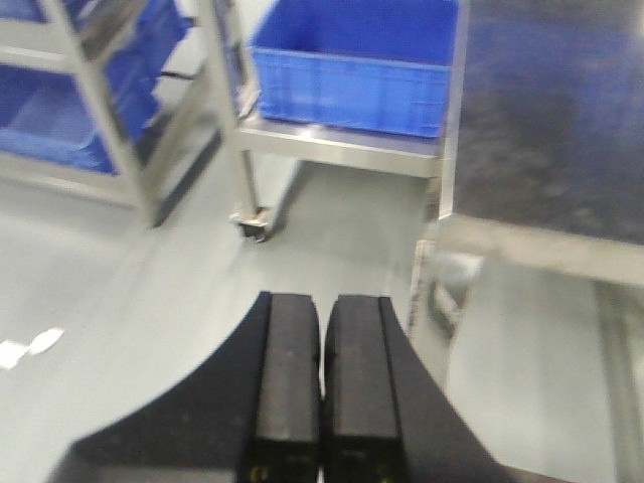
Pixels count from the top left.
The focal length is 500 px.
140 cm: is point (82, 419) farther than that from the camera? no
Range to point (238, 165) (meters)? 1.130 m
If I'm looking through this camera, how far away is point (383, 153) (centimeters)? 102.0 cm
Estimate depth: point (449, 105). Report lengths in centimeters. 47.7 cm
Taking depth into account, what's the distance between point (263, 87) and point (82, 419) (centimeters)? 77.4 cm
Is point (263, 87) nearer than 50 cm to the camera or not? no
